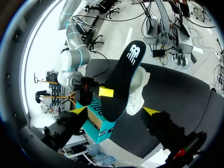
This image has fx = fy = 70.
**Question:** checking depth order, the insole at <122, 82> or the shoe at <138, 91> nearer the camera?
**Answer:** the insole

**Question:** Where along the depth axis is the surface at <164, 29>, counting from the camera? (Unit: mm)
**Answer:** 581 millimeters

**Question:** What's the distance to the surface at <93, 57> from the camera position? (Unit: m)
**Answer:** 2.292 meters

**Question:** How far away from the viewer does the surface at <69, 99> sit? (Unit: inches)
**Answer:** 112.5 inches

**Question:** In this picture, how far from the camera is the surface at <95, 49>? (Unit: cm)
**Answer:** 221.2 centimeters

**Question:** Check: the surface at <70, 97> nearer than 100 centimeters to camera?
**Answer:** no

